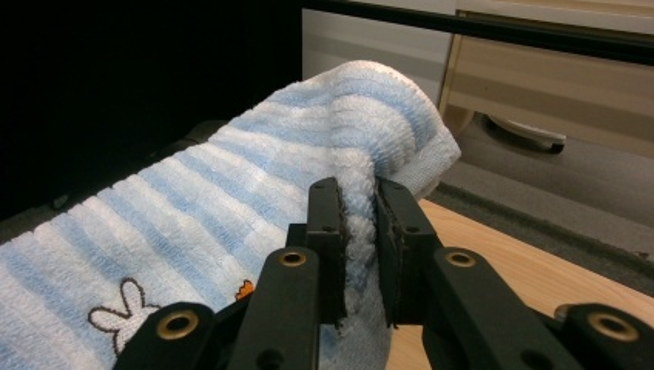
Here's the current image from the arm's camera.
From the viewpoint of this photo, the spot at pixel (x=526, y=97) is 118.3 cm away.
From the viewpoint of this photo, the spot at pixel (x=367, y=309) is 8.8 cm away.
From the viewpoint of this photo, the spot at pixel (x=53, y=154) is 121.4 cm away.
